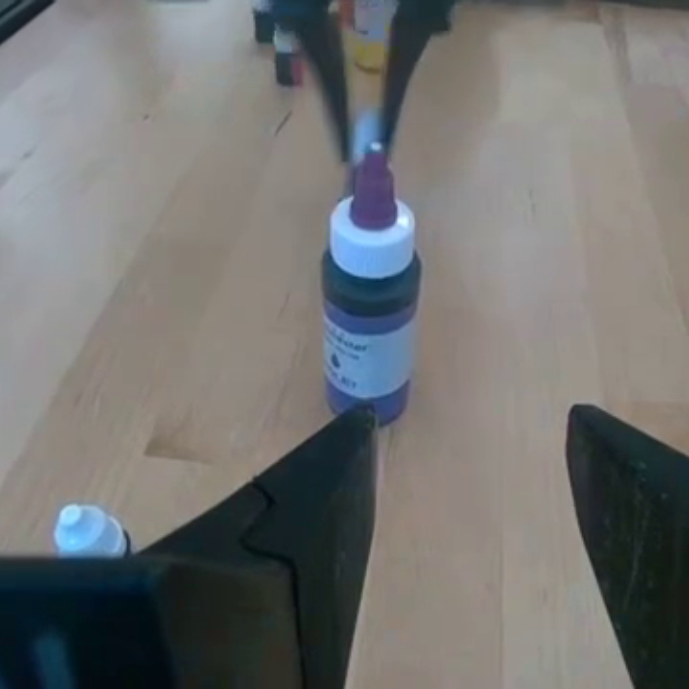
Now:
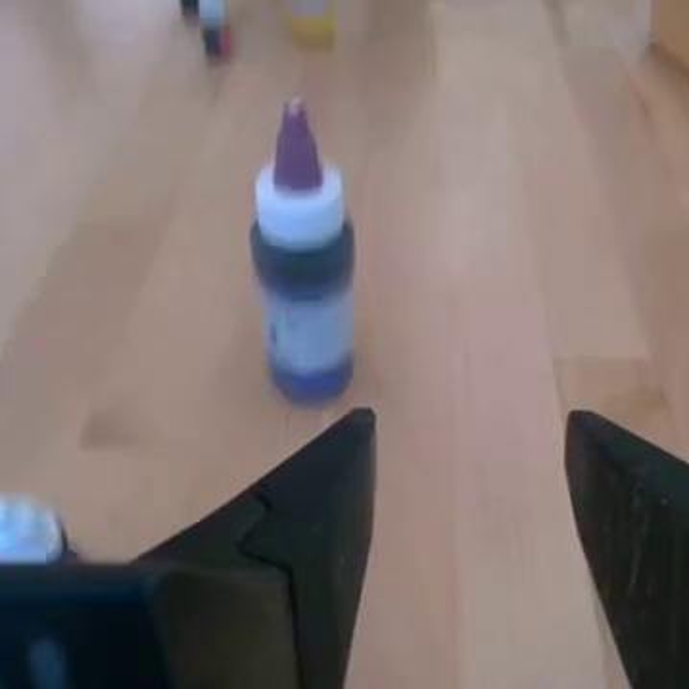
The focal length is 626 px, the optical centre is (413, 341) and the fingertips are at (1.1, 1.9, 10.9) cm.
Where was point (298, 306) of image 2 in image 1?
[361, 333]
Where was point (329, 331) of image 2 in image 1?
[390, 358]
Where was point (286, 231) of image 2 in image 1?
[357, 262]
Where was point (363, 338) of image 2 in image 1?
[422, 368]
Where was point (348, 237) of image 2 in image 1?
[416, 271]
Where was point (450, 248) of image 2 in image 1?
[508, 284]
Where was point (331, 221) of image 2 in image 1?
[401, 255]
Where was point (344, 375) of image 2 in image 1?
[400, 402]
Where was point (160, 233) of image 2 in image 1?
[227, 254]
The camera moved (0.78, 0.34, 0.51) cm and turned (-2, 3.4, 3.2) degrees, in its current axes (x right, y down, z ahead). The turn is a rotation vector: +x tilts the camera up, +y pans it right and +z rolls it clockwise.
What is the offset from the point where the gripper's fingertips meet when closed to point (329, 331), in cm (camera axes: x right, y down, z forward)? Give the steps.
Same point in image 1: (390, 358)
Lens distortion: small
Corrected for the turn = (390, 358) rotated by (2, -3.4, -3.2) degrees = (353, 338)
Shift in x = 353 - 329 = 24 px
Pixels from centre = 353 - 413 = -60 px
Depth = (focal length * move right - pixels from centre * move ahead) / shift = (626 * 0.78 - (-60) * 0.51) / 24 = (488.28 - (-30.6)) / 24 = 518.88 / 24 = 21.6 cm
Right of the camera = (x - centre x) * depth / focal length = (329 - 413) * 21.6 / 626 = -2.9 cm
Down from the camera = (y - centre y) * depth / focal length = (331 - 341) * 21.6 / 626 = -0.3 cm
From the fingertips = (right, down, depth) - fingertips = (-2.9, -0.3, 21.6) - (1.1, 1.9, 10.9) = (-4.0, -2.2, 10.7) cm
If I closed now, would that point be between the fingertips? no
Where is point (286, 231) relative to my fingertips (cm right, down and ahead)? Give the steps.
Same point in image 1: (357, 262)
Lens distortion: small
Corrected for the turn = (357, 262) rotated by (2, -3.4, -3.2) degrees = (314, 243)
Shift in x = 314 - 286 = 28 px
Pixels from centre = 314 - 413 = -99 px
Depth = (focal length * move right - pixels from centre * move ahead) / shift = (626 * 0.78 - (-99) * 0.51) / 28 = (488.28 - (-50.49)) / 28 = 538.77 / 28 = 19.2 cm
Right of the camera = (x - centre x) * depth / focal length = (286 - 413) * 19.2 / 626 = -3.9 cm
Down from the camera = (y - centre y) * depth / focal length = (231 - 341) * 19.2 / 626 = -3.4 cm
From the fingertips = (right, down, depth) - fingertips = (-3.9, -3.4, 19.2) - (1.1, 1.9, 10.9) = (-5.0, -5.3, 8.3) cm
If I closed now, would that point be between the fingertips? no
